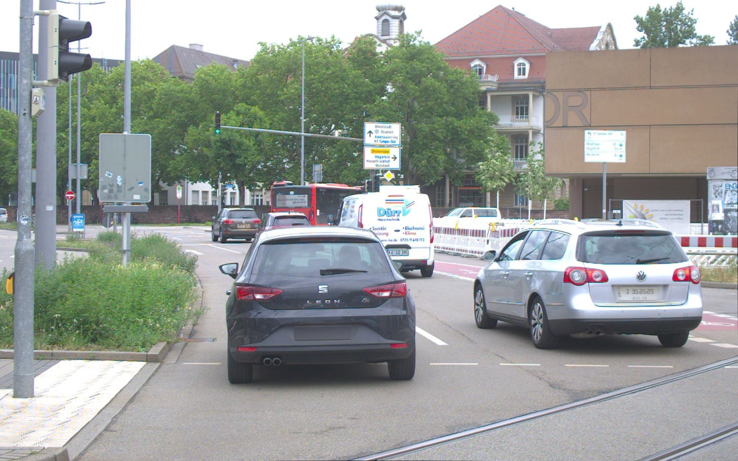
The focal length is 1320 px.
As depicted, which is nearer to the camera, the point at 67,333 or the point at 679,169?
the point at 67,333

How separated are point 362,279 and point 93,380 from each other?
3139 millimetres

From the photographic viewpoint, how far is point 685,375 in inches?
520

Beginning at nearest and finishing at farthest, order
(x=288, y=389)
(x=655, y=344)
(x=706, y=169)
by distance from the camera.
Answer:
(x=288, y=389) < (x=655, y=344) < (x=706, y=169)

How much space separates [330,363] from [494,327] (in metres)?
6.86

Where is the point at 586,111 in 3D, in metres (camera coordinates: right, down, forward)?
(8.37, -4.34, 50.14)

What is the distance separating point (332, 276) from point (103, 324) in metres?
4.67

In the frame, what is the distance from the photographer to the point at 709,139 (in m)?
48.2

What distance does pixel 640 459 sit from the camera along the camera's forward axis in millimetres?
8543

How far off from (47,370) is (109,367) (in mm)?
751

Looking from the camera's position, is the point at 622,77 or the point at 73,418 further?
the point at 622,77

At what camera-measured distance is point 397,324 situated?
1118cm

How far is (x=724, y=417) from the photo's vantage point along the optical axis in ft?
33.8

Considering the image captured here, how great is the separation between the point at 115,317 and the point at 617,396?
20.0 ft

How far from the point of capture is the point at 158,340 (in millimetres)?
14913

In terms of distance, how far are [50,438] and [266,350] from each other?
92.1 inches

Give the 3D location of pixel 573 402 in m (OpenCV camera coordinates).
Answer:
(1.76, 1.49, 11.21)

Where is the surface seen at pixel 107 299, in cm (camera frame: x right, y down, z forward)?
(-296, 84, 1505)

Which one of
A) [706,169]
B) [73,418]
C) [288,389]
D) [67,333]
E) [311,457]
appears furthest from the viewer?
[706,169]

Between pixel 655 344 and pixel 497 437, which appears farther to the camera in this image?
pixel 655 344

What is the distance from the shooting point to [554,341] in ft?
48.8

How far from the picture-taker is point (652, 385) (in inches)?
486

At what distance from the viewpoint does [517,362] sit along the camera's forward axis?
14399 mm
